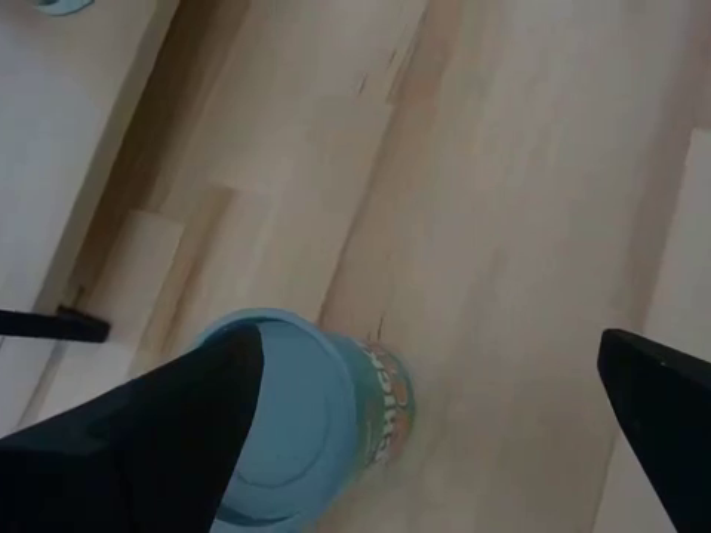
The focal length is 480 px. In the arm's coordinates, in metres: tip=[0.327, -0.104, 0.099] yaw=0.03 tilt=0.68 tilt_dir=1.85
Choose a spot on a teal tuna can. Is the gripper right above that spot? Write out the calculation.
Teal tuna can: pixel (332, 421)
Where the gripper would land: (469, 387)
Gap right in the image ≈ -0.034 m
Gap up in the image ≈ -0.014 m
Image right, in the arm's axes = (cos(yaw), sin(yaw)) = (cos(0.03), sin(0.03)) = (1.000, 0.030)
Image up, in the arm's axes = (-sin(yaw), cos(yaw)) = (-0.030, 1.000)
Move = gap right × image right + gap up × image up = -0.034 × (1.000, 0.030) + (-0.014) × (-0.030, 1.000) = (-0.034, -0.015) m
Target = tip + move = (0.327, -0.104) + (-0.034, -0.015) = (0.293, -0.119) m
Length of the move = √((-0.034)² + (-0.015)²) = 0.037 m
Lined up (within 0.02 m)? 0.037 ≥ 0.02, so no
